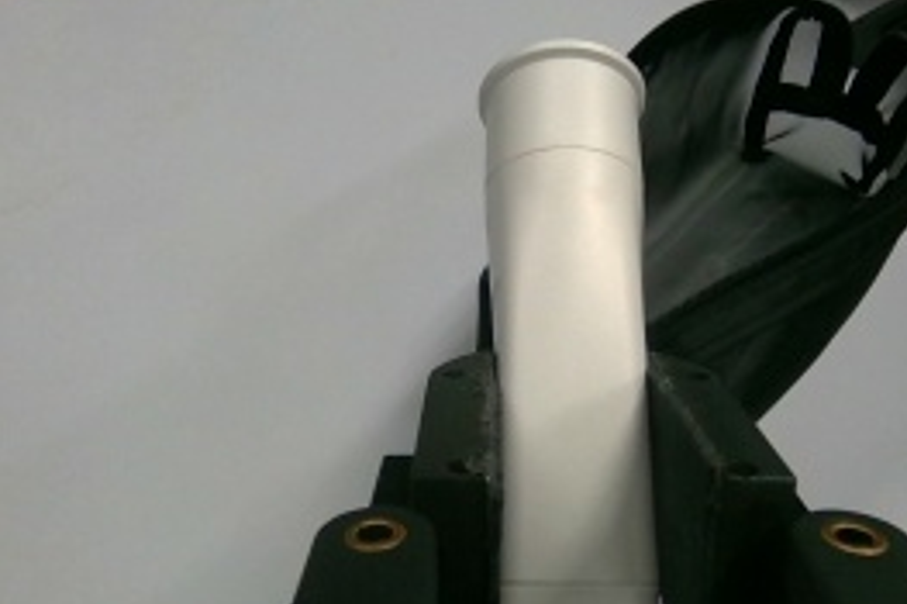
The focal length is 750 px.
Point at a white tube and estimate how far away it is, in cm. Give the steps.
Pixel: (567, 315)
Endpoints: (499, 368), (647, 363)
Size in pixels = √((647 - 499)² + (368 - 363)²) = 148 px
Real size ≈ 2.1 cm
Depth = focal length · real size / size in pixels = 750 · 2.1 / 148 = 10.6 cm
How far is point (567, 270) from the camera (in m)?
0.109
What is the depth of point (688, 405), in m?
0.090
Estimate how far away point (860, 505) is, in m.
0.211
